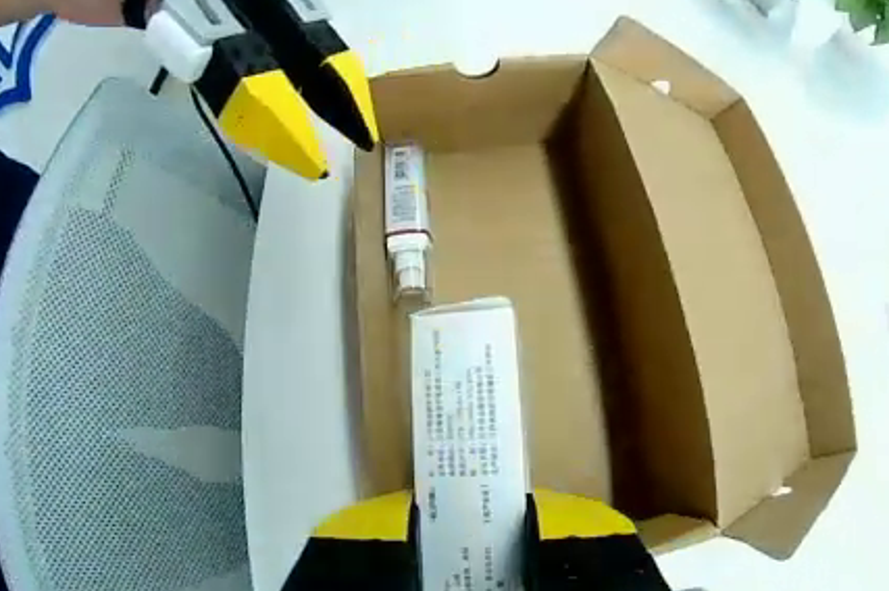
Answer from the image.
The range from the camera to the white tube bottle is 28 cm.
